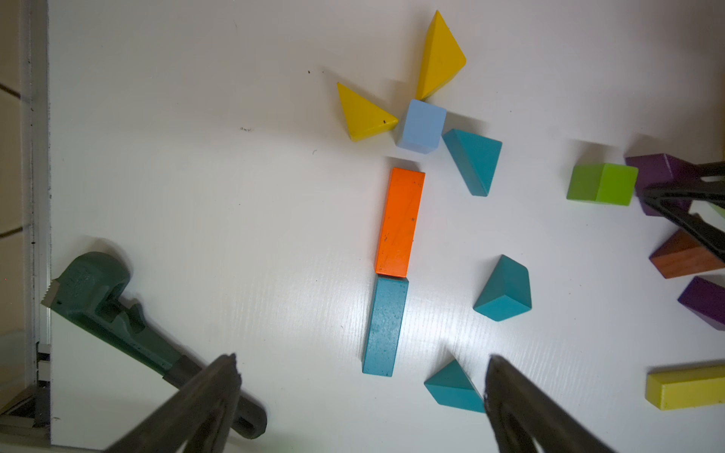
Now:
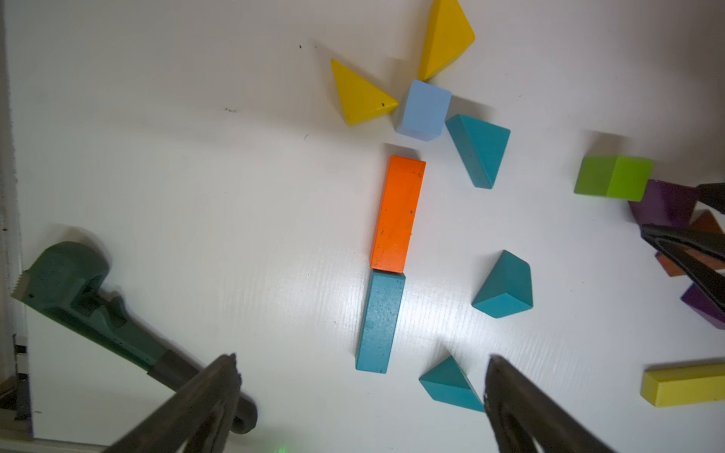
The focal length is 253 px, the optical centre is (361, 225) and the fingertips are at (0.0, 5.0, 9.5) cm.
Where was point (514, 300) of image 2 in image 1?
[513, 301]
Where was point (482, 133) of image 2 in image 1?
[476, 145]
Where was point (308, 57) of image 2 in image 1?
[315, 81]
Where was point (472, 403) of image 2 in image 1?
[476, 405]
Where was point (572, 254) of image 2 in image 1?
[568, 257]
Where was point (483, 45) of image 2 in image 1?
[476, 67]
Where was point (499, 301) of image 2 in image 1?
[498, 303]
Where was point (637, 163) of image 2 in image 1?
[623, 170]
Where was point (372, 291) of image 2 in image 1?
[377, 295]
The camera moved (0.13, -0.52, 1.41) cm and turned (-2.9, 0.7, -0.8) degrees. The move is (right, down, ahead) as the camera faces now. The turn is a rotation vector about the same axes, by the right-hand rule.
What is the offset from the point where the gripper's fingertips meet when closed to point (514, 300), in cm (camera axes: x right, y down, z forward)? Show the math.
Same point in image 1: (513, 301)
Lens distortion: small
With the camera's turn undone = (513, 301) rotated by (2.9, -0.7, 0.8) degrees = (506, 289)
Parallax in y = 289 - 300 = -11 px
Pixels from centre = 289 - 225 = 64 px
Depth = (focal length × move down - pixels from centre × move ahead) / parallax = (253 × (-0.52) - 64 × 1.41) / (-11) = (-131.56 - 90.24) / (-11) = -221.8 / (-11) = 20.2 cm
Right of the camera ≈ 12.2 cm
Down from the camera ≈ 5.6 cm
Offset = (right, down, depth) - fingertips = (12.2, 5.6, 20.2) - (0.0, 5.0, 9.5) = (12.2, 0.6, 10.7) cm
Between the fingers? no
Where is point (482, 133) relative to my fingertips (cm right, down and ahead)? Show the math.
Same point in image 1: (476, 145)
Lens distortion: small
With the camera's turn undone = (476, 145) rotated by (2.9, -0.7, 0.8) degrees = (475, 133)
Parallax in x = 475 - 482 = -7 px, too small to triangulate
Depth by eye ≈ 18.4 cm
Right of the camera ≈ 8.8 cm
Down from the camera ≈ -6.2 cm
Offset = (right, down, depth) - fingertips = (8.8, -6.2, 18.4) - (0.0, 5.0, 9.5) = (8.8, -11.2, 8.9) cm
Between the fingers? no
